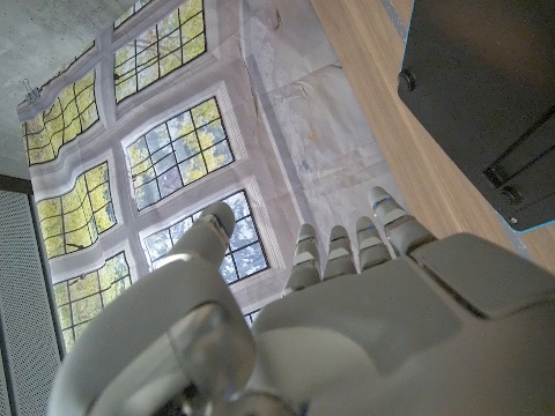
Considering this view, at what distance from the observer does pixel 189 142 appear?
24.56 inches

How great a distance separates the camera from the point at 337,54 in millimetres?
562

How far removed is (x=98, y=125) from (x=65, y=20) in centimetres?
35.0

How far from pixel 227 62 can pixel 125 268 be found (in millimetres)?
511

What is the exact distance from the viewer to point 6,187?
1366 millimetres

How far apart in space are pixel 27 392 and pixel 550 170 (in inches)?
65.81

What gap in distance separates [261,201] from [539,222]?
1.456 ft

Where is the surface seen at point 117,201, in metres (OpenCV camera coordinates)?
(-0.393, -0.014, 0.669)

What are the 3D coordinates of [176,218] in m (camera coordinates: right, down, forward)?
(-0.228, 0.024, 0.606)

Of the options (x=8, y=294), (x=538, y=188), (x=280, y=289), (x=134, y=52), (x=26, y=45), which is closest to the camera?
(x=538, y=188)

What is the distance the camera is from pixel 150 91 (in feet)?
2.252

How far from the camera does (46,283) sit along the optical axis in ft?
4.366

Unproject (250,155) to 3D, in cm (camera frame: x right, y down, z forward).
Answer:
(-5.8, -10.6, 57.7)

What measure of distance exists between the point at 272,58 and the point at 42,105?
0.754 m

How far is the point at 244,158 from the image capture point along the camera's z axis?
22.79 inches

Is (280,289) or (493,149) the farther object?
(280,289)

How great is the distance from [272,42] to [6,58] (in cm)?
87.5

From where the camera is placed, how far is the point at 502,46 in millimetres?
120

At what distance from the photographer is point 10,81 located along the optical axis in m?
0.948

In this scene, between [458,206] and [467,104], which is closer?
[467,104]

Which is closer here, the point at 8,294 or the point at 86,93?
the point at 86,93

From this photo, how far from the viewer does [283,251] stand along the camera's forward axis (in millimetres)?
523

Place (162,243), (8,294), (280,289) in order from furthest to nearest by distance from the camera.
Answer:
1. (8,294)
2. (162,243)
3. (280,289)
